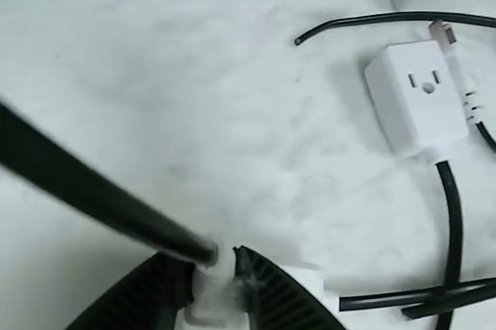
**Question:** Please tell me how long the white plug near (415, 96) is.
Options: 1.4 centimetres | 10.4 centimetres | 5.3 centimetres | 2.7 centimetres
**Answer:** 5.3 centimetres

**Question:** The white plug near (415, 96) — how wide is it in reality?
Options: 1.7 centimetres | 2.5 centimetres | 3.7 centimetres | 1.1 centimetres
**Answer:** 3.7 centimetres

